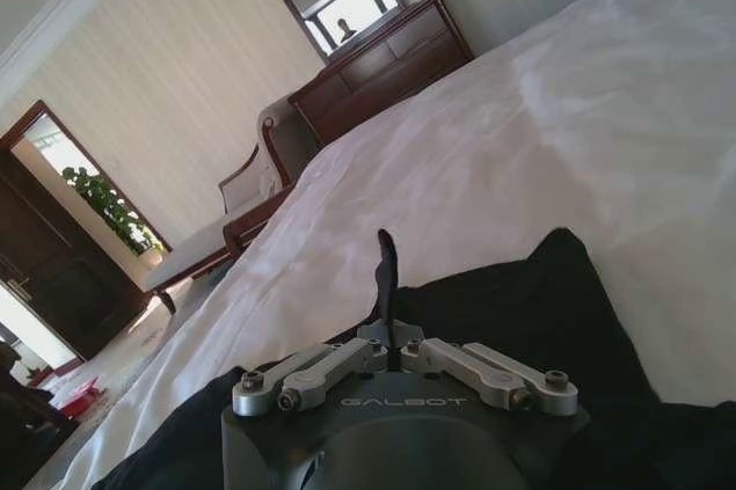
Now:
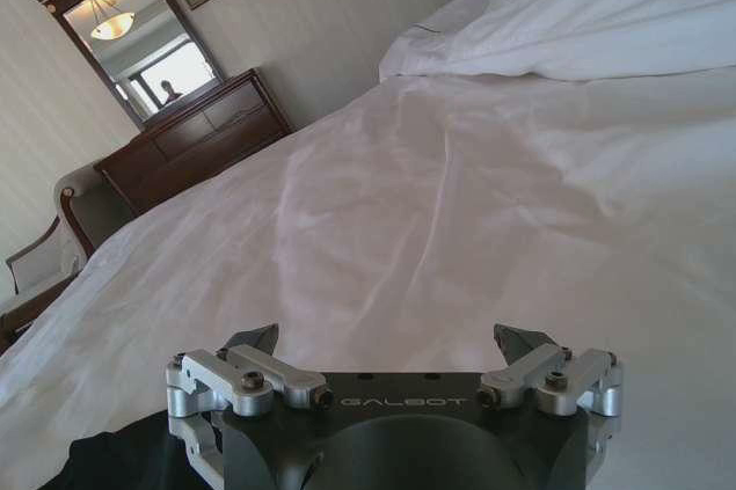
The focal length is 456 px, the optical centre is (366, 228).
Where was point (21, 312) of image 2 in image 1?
[241, 222]
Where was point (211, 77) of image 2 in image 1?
[390, 7]
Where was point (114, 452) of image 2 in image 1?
[421, 303]
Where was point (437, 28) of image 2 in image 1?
out of view
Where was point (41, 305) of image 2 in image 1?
[263, 213]
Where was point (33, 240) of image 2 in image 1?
[237, 167]
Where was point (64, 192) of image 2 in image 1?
[265, 122]
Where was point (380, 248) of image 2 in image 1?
[717, 114]
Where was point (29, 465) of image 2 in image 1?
[328, 312]
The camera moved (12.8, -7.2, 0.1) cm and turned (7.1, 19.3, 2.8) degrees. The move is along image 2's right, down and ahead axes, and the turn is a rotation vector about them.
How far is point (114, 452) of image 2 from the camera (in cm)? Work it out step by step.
Match in image 1: (421, 303)
Lens distortion: small
Without the rotation = (421, 303) rotated by (-7.1, -19.3, -2.8) degrees = (270, 366)
Shift in x = 270 - 114 = 156 px
Pixels from centre = 270 - 366 = -96 px
Depth = (focal length · move right - pixels from centre · move ahead) / shift = (456 · 12.8 - (-96) · 0.1) / 156 = (5836.8 - (-9.6)) / 156 = 5846.4 / 156 = 37.5 cm
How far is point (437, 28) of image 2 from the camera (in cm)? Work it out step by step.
Match in image 1: out of view, so can't triangulate
Depth ≈ 127.9 cm
